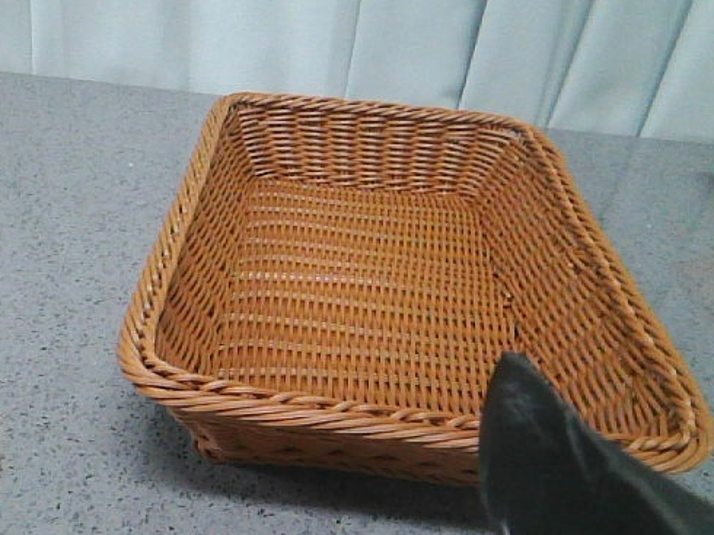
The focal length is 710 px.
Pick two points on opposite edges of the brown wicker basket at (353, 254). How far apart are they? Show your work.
Actual size ~ 24.1 cm
Edges: (145, 267), (654, 316)
Size in pixels = sqrt((654 - 145)**2 + (316 - 267)**2) = 511 px
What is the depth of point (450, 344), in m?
0.40
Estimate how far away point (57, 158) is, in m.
0.57
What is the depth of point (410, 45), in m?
0.68
